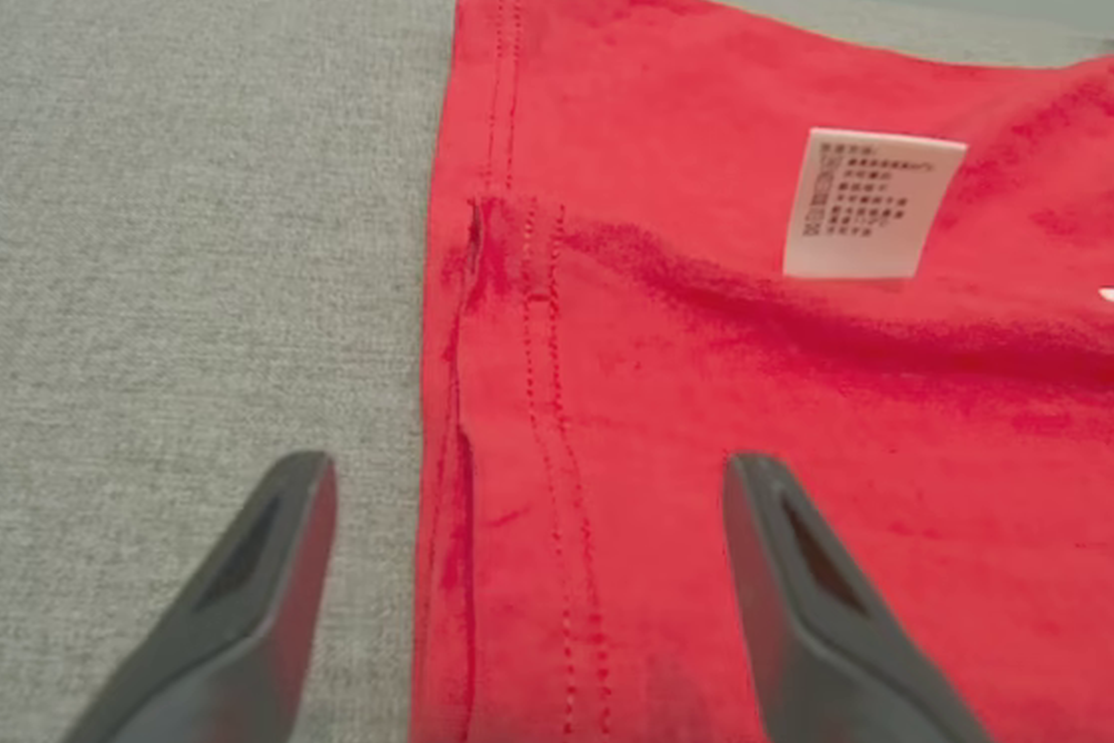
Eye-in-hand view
In this image, the depth of the small white label is roughly 176 mm.
The real width of the small white label is roughly 26 mm.
